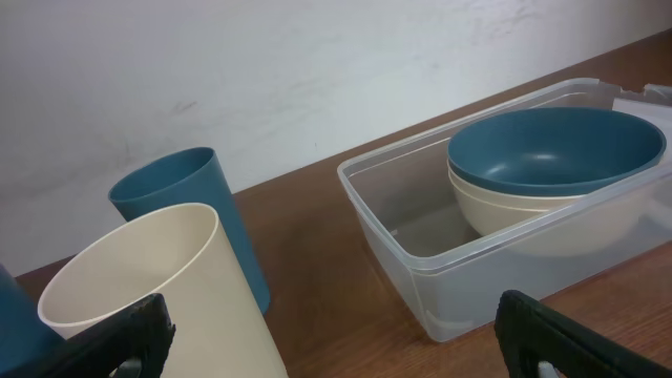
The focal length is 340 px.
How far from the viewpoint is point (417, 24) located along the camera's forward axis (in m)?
0.62

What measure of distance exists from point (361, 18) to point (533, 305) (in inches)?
23.69

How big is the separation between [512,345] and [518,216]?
0.716 feet

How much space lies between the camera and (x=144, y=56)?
1.697ft

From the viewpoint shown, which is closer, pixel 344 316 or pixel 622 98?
pixel 344 316

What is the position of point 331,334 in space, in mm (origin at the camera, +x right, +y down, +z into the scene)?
(-6, 131, 308)

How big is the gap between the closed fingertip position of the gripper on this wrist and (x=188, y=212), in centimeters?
16.0

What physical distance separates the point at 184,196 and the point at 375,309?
0.20 meters

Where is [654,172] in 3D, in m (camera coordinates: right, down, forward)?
(0.220, -0.012, 0.234)

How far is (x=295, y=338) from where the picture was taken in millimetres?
315

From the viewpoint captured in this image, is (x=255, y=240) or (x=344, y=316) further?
(x=255, y=240)

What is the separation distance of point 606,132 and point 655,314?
174mm

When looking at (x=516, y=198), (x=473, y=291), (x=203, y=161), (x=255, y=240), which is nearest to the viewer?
(x=473, y=291)

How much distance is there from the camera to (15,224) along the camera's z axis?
1.821 ft

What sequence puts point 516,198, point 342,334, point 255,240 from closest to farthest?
1. point 516,198
2. point 342,334
3. point 255,240

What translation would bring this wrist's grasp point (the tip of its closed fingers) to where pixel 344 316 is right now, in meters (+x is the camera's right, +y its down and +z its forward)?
(0.008, 0.086, 0.226)

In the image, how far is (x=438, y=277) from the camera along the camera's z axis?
0.23 m

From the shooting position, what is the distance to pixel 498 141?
0.38 m

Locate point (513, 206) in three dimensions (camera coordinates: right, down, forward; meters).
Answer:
(0.144, 0.013, 0.278)

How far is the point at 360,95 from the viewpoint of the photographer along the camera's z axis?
0.64 m

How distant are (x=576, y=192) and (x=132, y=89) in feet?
1.95

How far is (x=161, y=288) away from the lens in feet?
0.49

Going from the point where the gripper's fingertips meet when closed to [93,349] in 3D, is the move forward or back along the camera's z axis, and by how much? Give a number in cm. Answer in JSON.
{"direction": "back", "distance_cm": 3.0}

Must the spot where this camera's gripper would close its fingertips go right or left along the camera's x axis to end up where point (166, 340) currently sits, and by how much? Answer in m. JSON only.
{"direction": "left", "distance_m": 0.046}

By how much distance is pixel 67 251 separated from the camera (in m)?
0.60

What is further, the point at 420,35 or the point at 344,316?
the point at 420,35

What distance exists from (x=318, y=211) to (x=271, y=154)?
0.19m
